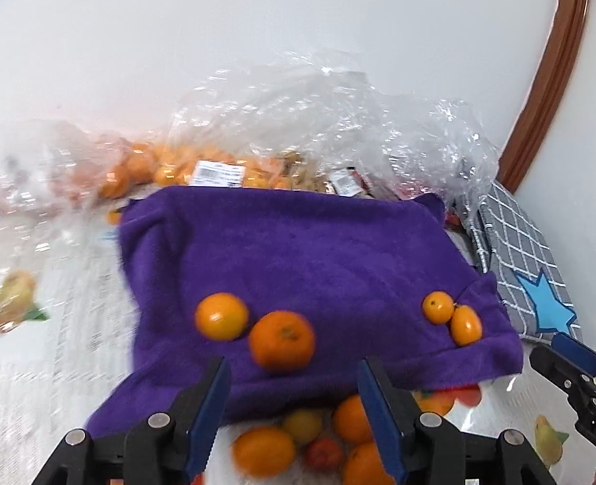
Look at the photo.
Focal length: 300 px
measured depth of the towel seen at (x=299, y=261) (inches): 11.1
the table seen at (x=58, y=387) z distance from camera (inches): 5.3
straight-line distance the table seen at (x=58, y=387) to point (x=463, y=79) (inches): 27.7
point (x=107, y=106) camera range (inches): 12.6
